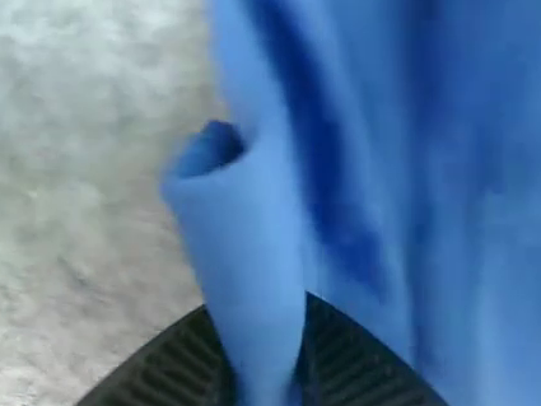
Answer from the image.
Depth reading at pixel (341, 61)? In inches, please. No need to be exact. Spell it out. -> four inches
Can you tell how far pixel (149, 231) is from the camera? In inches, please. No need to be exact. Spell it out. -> five inches
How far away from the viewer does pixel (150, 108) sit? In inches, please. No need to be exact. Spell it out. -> five inches
